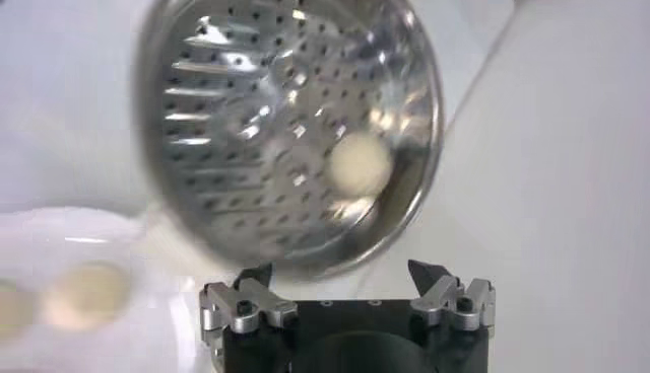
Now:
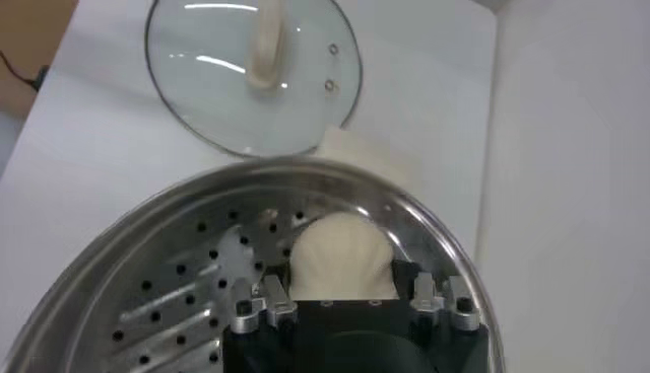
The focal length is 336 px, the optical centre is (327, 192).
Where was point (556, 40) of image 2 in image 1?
[549, 36]
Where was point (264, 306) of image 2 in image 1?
on the gripper
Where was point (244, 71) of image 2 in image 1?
out of view
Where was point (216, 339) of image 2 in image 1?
[260, 76]
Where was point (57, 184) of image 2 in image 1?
out of view
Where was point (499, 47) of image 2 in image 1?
[507, 30]
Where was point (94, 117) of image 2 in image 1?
out of view
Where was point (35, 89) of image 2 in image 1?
out of view
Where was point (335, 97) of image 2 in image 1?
out of view
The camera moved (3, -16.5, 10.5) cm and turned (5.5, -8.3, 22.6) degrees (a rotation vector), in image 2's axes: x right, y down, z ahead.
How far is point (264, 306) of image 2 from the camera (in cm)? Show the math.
Same point in image 1: it moves with the camera, so can't triangulate
Depth by eye ~ 15.5 cm
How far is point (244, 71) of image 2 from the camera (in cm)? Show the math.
Same point in image 1: out of view, so can't triangulate
Depth by eye ~ 43.8 cm
